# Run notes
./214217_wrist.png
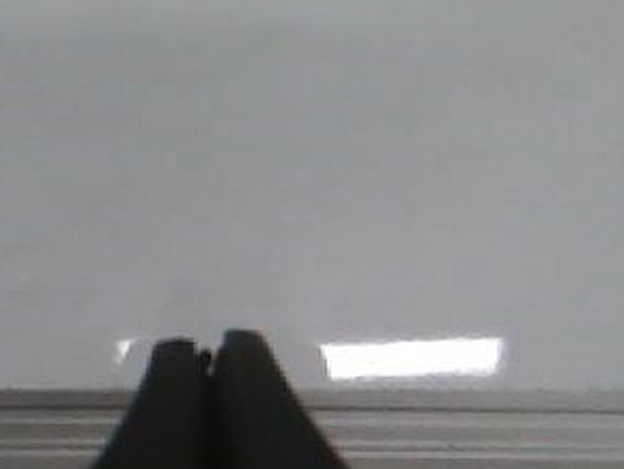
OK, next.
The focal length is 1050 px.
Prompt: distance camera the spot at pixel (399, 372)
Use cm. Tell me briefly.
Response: Close to 18.2cm.

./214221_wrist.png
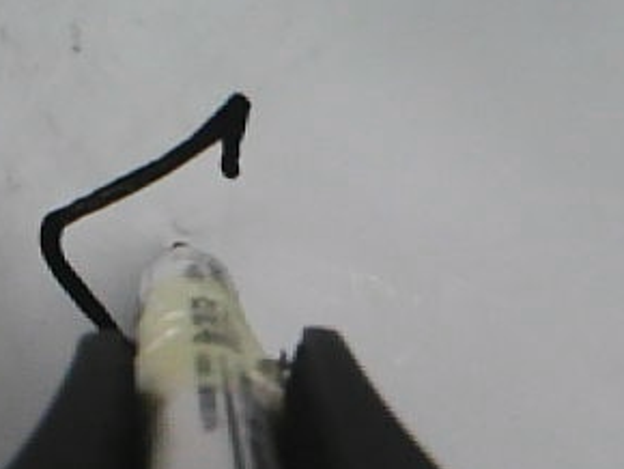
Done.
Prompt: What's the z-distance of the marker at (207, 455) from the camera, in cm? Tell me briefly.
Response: Around 9.7cm.

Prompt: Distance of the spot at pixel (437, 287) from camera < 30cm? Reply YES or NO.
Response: YES.

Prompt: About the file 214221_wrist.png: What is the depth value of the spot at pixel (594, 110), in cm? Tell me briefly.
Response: Maybe 18.9cm.

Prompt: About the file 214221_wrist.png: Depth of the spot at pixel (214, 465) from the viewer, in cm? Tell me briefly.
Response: Looks like 9.5cm.

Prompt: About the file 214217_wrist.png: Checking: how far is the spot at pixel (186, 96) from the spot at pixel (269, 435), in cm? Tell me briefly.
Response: Roughly 9.2cm in a straight line.

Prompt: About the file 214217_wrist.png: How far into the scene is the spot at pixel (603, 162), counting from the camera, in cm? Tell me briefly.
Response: I'd estimate 18.7cm.

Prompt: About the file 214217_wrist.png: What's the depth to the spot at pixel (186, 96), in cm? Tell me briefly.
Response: Maybe 17.4cm.

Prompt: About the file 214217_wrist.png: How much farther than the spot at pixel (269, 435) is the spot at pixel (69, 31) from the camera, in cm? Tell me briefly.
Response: That's about 7.7cm.

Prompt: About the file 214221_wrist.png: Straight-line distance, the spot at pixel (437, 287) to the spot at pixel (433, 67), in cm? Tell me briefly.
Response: 4.0cm

